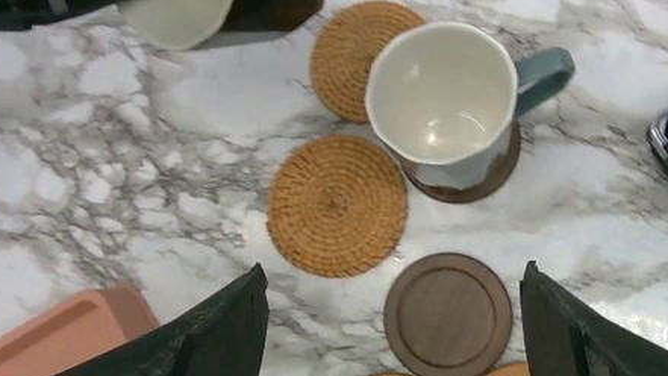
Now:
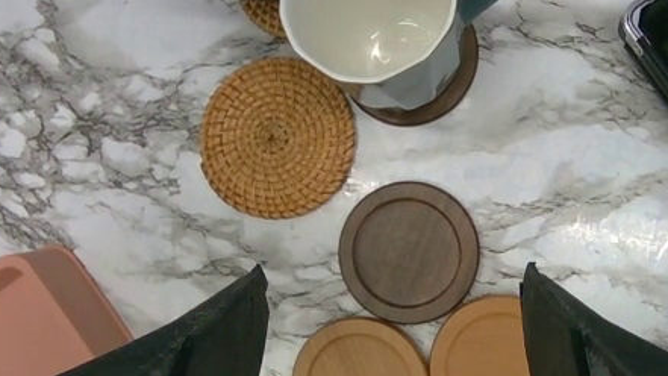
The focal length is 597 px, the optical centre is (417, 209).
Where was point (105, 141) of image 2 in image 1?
[181, 195]
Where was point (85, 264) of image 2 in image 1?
[149, 304]
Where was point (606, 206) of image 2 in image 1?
[629, 289]
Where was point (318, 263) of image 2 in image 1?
[364, 320]
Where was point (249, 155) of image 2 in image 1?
[310, 218]
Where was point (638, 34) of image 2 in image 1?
[664, 140]
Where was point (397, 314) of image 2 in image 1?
[433, 373]
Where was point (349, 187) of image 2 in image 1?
[397, 253]
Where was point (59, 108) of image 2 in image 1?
[144, 163]
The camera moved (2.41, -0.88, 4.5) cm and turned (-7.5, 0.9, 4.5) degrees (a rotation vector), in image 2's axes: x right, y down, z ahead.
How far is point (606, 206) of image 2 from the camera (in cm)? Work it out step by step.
Match in image 1: (629, 289)
Lens distortion: small
Corrected for the turn = (629, 289) rotated by (7.5, -0.9, -4.5) degrees = (620, 194)
Parallax in x = 620 - 606 = 14 px
Pixels from centre = 620 - 417 = 203 px
Depth = (focal length * move right - pixels from centre * move ahead) / parallax = (597 * 2.41 - 203 * 4.5) / 14 = (1438.77 - 913.5) / 14 = 525.27 / 14 = 37.5 cm
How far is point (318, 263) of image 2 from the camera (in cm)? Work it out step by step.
Match in image 1: (364, 320)
Lens distortion: small
Corrected for the turn = (364, 320) rotated by (7.5, -0.9, -4.5) degrees = (361, 245)
Parallax in x = 361 - 318 = 43 px
Pixels from centre = 361 - 417 = -56 px
Depth = (focal length * move right - pixels from centre * move ahead) / parallax = (597 * 2.41 - (-56) * 4.5) / 43 = (1438.77 - (-252)) / 43 = 1690.77 / 43 = 39.3 cm
